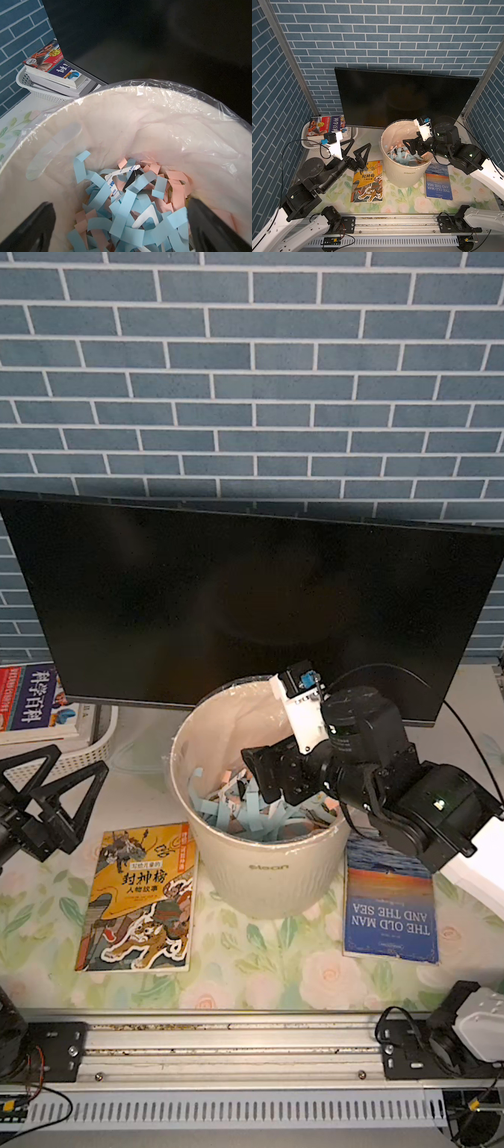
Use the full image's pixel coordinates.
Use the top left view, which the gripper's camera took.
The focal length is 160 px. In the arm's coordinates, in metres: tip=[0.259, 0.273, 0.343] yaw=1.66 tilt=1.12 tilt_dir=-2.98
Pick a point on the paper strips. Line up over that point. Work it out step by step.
Paper strips: at (123, 202)
Where the gripper would land: (133, 231)
Gap right in the image ≈ -0.016 m
Gap up in the image ≈ 0.041 m
Image right, in the arm's axes = (cos(yaw), sin(yaw)) = (cos(1.66), sin(1.66)) = (-0.089, 0.996)
Image up, in the arm's axes = (-sin(yaw), cos(yaw)) = (-0.996, -0.089)
Move = gap right × image right + gap up × image up = -0.016 × (-0.089, 0.996) + 0.041 × (-0.996, -0.089) = (-0.039, -0.020) m
Goal = tip + move = (0.259, 0.273) + (-0.039, -0.020) = (0.220, 0.253) m
Length of the move = √((-0.039)² + (-0.020)²) = 0.044 m
Lined up already (within 0.02 m)? 0.044 ≥ 0.02, so no
